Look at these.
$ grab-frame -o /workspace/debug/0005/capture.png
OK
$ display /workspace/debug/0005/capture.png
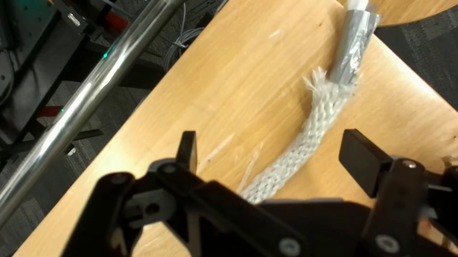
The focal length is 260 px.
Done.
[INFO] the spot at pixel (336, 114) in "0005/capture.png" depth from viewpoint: 19.7 cm.
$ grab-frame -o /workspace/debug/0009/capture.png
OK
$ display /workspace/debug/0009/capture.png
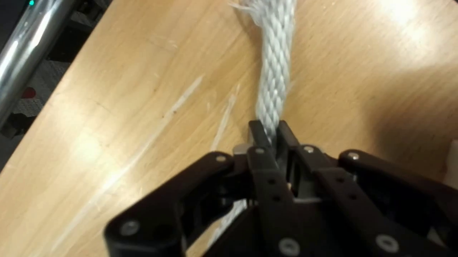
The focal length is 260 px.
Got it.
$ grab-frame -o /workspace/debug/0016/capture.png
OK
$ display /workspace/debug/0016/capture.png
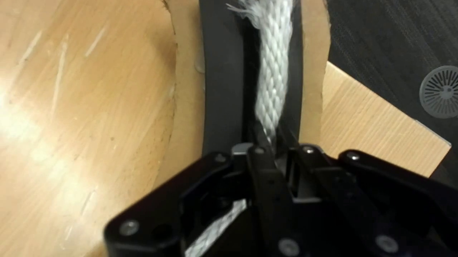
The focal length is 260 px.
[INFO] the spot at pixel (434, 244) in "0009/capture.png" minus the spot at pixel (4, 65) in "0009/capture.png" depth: -12.4 cm.
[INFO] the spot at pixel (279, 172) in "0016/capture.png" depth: 10.2 cm.
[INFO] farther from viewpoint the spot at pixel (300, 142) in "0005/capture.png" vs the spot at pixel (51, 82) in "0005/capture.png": The spot at pixel (51, 82) in "0005/capture.png".
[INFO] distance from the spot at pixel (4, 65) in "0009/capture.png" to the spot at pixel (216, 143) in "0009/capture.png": 17.7 cm.
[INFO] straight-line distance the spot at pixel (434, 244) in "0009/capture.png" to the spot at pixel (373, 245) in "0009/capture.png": 2.6 cm.
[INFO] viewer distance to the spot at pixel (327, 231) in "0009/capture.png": 8.2 cm.
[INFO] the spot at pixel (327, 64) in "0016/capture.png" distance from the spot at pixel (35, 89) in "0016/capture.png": 27.4 cm.
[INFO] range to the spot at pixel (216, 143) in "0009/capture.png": 17.5 cm.
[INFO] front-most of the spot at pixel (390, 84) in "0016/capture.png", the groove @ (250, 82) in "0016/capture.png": The groove @ (250, 82) in "0016/capture.png".
